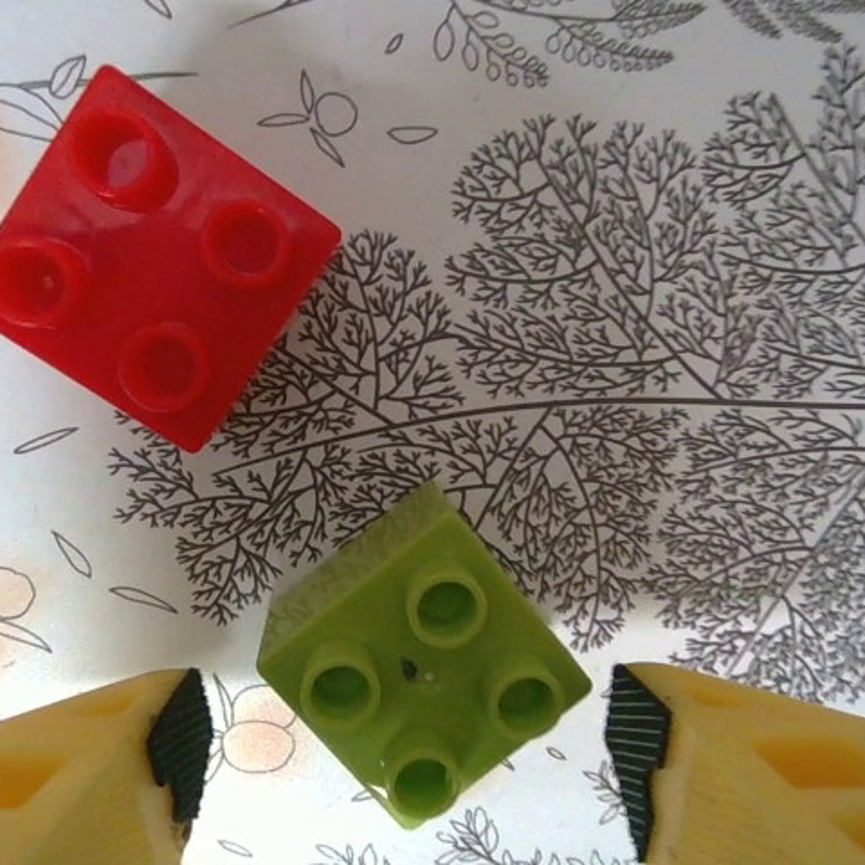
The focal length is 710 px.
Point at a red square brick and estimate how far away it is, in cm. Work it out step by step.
Position in the image: (148, 273)
Opposite edges: (28, 181), (273, 343)
Apparent size = sqrt((273 - 28)^2 + (343 - 181)^2) = 294 px
True size: about 3.1 cm
Distance from the camera = focal length * true size / apparent size = 710 * 3.1 / 294 = 7.5 cm
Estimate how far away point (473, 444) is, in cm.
10.5
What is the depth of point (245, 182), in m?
0.08
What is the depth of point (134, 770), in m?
0.07
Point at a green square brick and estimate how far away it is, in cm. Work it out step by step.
Position in the image: (426, 658)
Opposite edges: (331, 557), (496, 766)
Apparent size = sqrt((496 - 331)^2 + (766 - 557)^2) = 266 px
True size: about 3.6 cm
Distance from the camera = focal length * true size / apparent size = 710 * 3.6 / 266 = 9.6 cm
